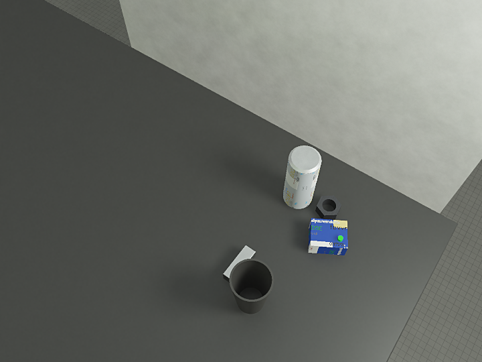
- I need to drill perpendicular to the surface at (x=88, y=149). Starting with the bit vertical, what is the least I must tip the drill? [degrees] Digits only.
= 0
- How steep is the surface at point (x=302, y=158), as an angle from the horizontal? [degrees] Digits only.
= 0
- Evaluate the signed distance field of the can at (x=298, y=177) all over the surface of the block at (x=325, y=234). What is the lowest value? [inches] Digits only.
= 1.3
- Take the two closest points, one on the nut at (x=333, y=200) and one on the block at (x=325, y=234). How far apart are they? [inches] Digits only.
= 0.5
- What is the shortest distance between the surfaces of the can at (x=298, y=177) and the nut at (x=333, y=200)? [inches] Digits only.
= 0.5
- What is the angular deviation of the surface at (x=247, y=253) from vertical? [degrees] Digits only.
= 89
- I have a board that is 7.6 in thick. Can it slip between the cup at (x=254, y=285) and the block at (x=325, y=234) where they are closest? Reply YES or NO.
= NO
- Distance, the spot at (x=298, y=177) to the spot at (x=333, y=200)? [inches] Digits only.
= 4.6
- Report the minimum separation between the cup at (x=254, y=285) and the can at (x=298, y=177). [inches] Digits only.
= 5.9
